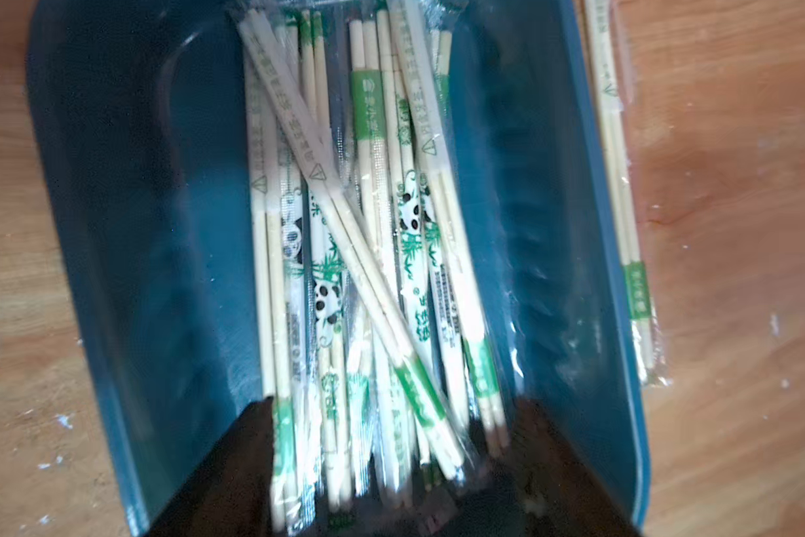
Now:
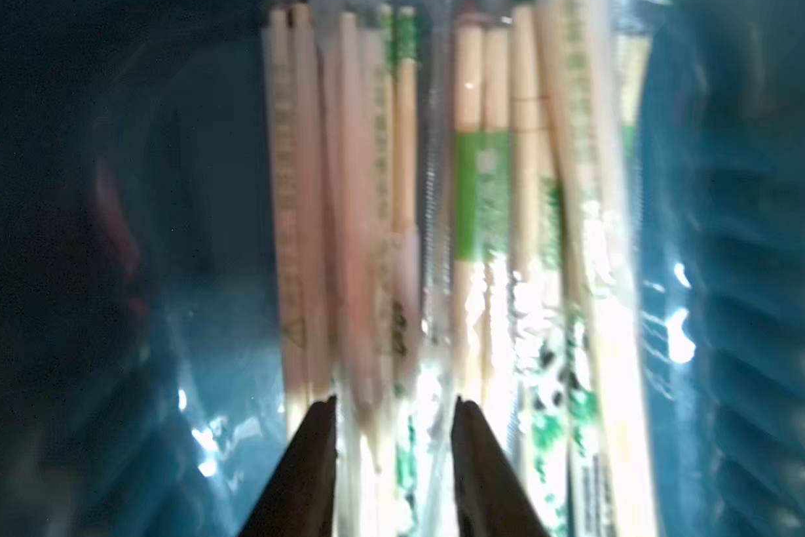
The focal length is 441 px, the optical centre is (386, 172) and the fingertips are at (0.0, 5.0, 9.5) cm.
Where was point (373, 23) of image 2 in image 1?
[300, 19]
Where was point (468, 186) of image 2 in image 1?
[359, 99]
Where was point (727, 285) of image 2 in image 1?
[505, 161]
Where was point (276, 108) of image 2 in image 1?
[250, 60]
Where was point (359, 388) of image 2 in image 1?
[302, 206]
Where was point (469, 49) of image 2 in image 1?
[356, 31]
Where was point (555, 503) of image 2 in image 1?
[419, 295]
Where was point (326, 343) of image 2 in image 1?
[278, 186]
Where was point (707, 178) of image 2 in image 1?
[488, 102]
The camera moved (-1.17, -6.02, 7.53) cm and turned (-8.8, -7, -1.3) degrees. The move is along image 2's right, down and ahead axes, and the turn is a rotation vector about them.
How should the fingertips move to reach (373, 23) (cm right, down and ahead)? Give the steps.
Same point in image 1: (300, 19)
Lens distortion: small, but non-square pixels can throw off triangulation
Depth ≈ 8.9 cm
Right of the camera ≈ -0.3 cm
Down from the camera ≈ -2.8 cm
From the fingertips = (right, down, depth) - fingertips = (-0.3, -2.8, 8.9) - (0.0, 5.0, 9.5) = (-0.3, -7.8, -0.6) cm
Between the fingers? no
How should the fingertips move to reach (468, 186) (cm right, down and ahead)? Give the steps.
Same point in image 1: (359, 99)
Lens distortion: small
Corrected for the turn = (359, 99) rotated by (8.8, 7, 1.3) degrees = (416, 27)
Parallax in y = 27 - 186 = -159 px
Pixels from centre = 27 - 172 = -145 px
Depth = (focal length × move down - pixels from centre × move ahead) / parallax = (441 × (-6.02) - (-145) × 7.53) / (-159) = (-2654.82 - (-1091.85)) / (-159) = -1562.97 / (-159) = 9.8 cm
Right of the camera = (x - centre x) × depth / focal length = (468 - 386) × 9.8 / 441 = 1.8 cm
Down from the camera = (y - centre y) × depth / focal length = (186 - 172) × 9.8 / 441 = 0.3 cm
From the fingertips = (right, down, depth) - fingertips = (1.8, 0.3, 9.8) - (0.0, 5.0, 9.5) = (1.8, -4.7, 0.3) cm
Between the fingers? no
